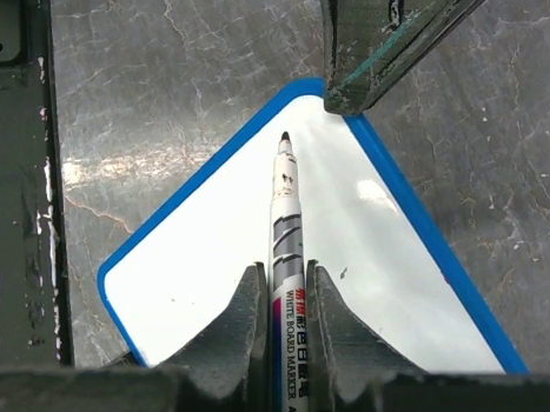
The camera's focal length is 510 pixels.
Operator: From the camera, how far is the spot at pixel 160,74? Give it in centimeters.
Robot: 35.3 cm.
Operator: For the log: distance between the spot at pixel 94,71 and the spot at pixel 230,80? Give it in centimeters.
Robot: 9.2 cm.
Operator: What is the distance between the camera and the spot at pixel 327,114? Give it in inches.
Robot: 7.5 in.
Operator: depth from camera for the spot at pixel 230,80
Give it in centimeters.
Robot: 35.2 cm.
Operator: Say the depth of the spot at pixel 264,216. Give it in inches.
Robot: 8.6 in.
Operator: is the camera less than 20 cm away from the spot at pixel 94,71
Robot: No.
